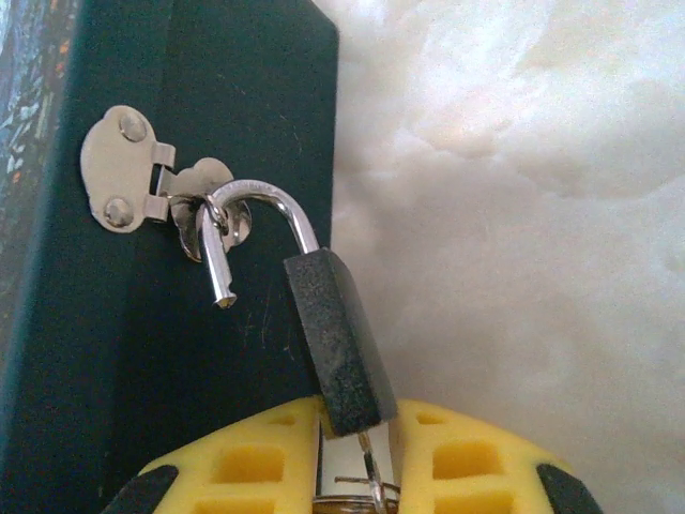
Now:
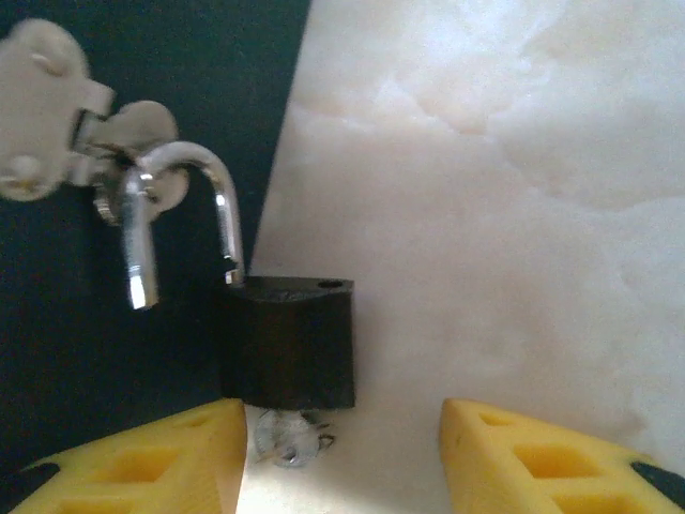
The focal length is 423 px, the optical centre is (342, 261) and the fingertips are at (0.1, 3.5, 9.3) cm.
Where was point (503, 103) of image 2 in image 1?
[505, 122]
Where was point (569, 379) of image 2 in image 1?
[628, 385]
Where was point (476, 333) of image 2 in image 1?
[521, 346]
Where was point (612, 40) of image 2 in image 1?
[600, 37]
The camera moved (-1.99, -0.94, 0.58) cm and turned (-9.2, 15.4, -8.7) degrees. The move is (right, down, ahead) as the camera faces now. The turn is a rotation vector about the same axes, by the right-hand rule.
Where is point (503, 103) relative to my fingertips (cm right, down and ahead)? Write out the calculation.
Same point in image 1: (505, 122)
Lens distortion: small
With the camera's turn undone = (505, 122) rotated by (9.2, -15.4, 8.7) degrees = (414, 73)
Disparity in x = 414 − 503 = -89 px
Pixels from centre = 414 − 342 = 72 px
Depth = (focal length × move right − pixels from centre × move ahead) / disparity = (423 × (-1.99) − 72 × 0.58) / (-89) = (-841.77 − 41.76) / (-89) = -883.53 / (-89) = 9.9 cm
Right of the camera = (x − centre x) × depth / focal length = (503 − 342) × 9.9 / 423 = 3.8 cm
Down from the camera = (y − centre y) × depth / focal length = (103 − 261) × 9.9 / 423 = -3.7 cm
From the fingertips = (right, down, depth) − fingertips = (3.8, -3.7, 9.9) − (0.1, 3.5, 9.3) = (3.7, -7.2, 0.6) cm
Would closing now pinch that exact spot? no
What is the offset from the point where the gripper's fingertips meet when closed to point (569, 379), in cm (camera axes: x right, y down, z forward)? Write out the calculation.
Same point in image 1: (628, 385)
Lens distortion: small
With the camera's turn undone = (628, 385) rotated by (9.2, -15.4, 8.7) degrees = (465, 331)
Disparity in x = 465 − 569 = -104 px
Pixels from centre = 465 − 342 = 123 px
Depth = (focal length × move right − pixels from centre × move ahead) / disparity = (423 × (-1.99) − 123 × 0.58) / (-104) = (-841.77 − 71.34) / (-104) = -913.11 / (-104) = 8.8 cm
Right of the camera = (x − centre x) × depth / focal length = (569 − 342) × 8.8 / 423 = 4.7 cm
Down from the camera = (y − centre y) × depth / focal length = (379 − 261) × 8.8 / 423 = 2.5 cm
From the fingertips = (right, down, depth) − fingertips = (4.7, 2.5, 8.8) − (0.1, 3.5, 9.3) = (4.6, -1.0, -0.5) cm
Would closing now pinch that exact spot? maybe
